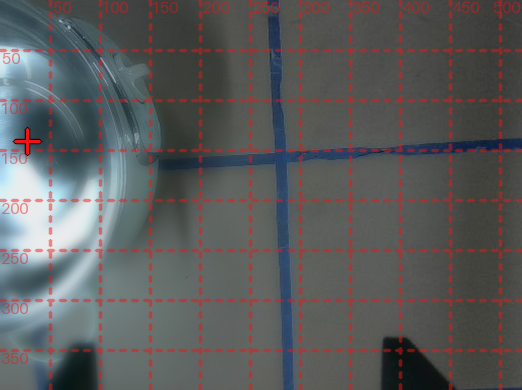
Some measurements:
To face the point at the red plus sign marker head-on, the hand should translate 0.151 meters to the left and 0.065 meters up.
